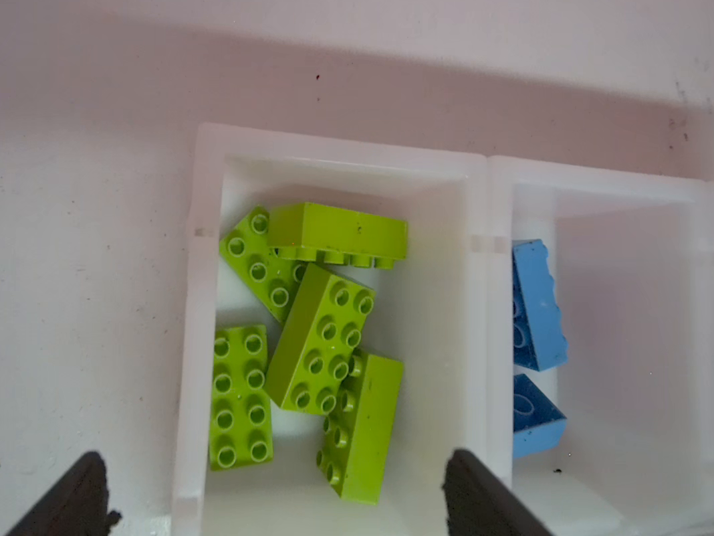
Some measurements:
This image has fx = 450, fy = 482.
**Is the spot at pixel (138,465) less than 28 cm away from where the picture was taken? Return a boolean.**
true

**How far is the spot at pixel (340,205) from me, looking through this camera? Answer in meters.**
approx. 0.218 m

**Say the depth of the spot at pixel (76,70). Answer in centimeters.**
approx. 19.9 cm

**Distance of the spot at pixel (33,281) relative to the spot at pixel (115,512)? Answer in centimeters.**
approx. 11.2 cm

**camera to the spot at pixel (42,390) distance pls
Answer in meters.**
approx. 0.196 m

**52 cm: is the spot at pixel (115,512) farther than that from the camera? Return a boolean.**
false

